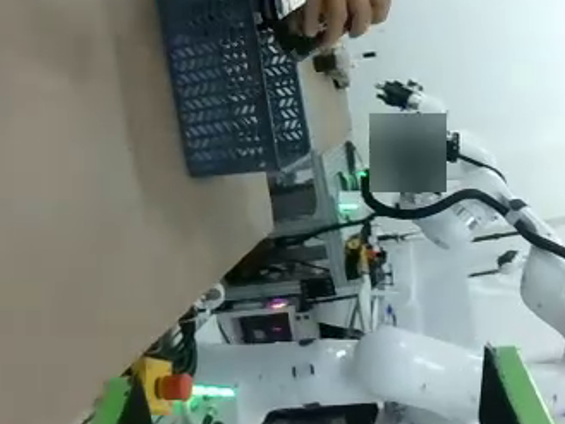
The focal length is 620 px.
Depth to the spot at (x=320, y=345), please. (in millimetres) 979 millimetres
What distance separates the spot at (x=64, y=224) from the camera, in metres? 0.525 metres
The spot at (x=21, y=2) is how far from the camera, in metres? 0.487 metres
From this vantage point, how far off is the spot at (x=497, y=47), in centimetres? 429.8 centimetres
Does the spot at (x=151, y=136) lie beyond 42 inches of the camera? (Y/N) N
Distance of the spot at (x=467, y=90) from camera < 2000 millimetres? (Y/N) N
